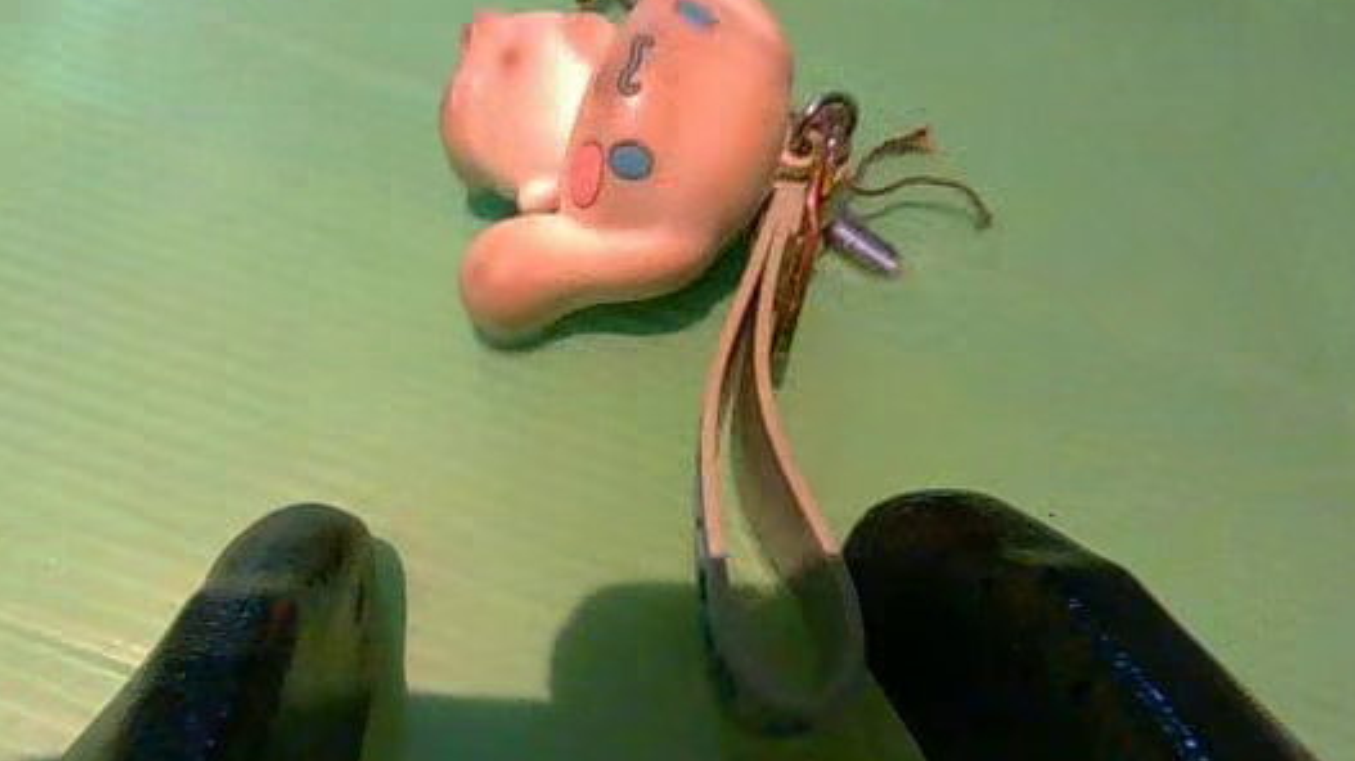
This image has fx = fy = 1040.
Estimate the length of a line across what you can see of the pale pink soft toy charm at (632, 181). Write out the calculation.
Actual size: about 3.8 cm
Edges: (521, 14), (696, 277)
Size in the image = sqrt((696 - 521)^2 + (277 - 14)^2) = 316 px
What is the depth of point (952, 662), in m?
0.085
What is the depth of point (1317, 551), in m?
0.124
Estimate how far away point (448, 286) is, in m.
0.131
